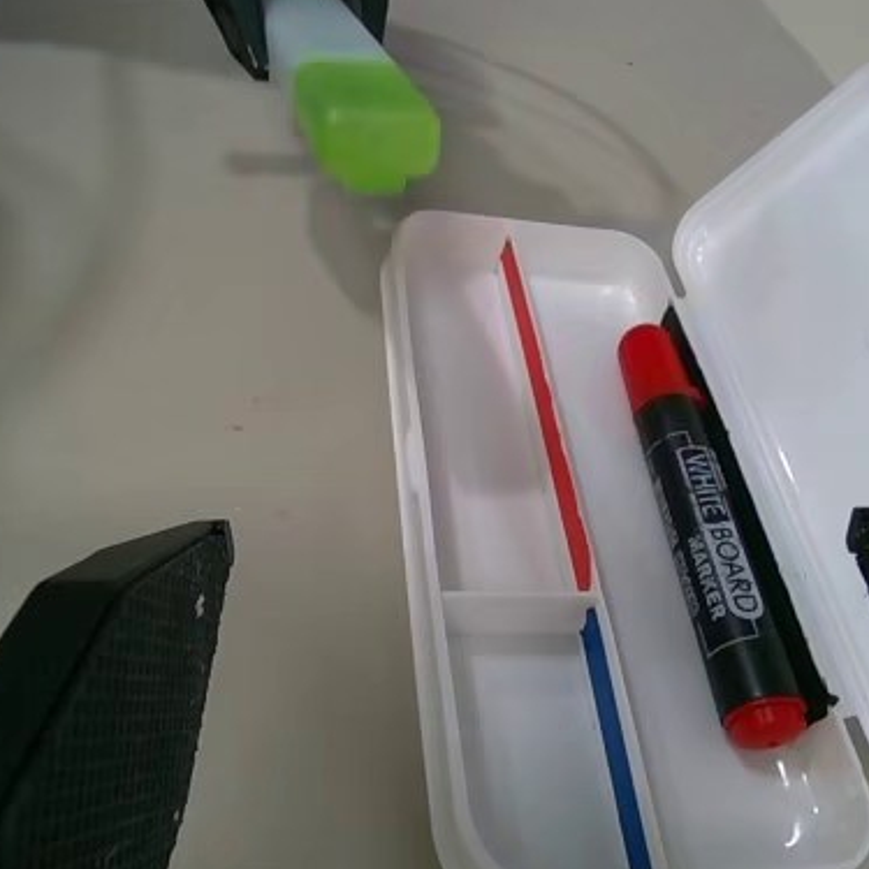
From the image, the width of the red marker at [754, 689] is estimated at 1.6cm.
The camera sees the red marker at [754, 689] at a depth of 19.9cm.
